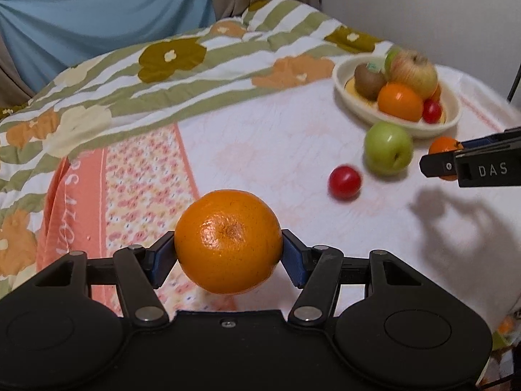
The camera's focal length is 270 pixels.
The large orange seen at <228, 236> is roughly 5.4 centimetres across.
The cherry tomato seen at <345, 181> lies at roughly 23.0 centimetres from the camera.
The camera sees the large orange seen at <228, 236> at a depth of 12.1 centimetres.
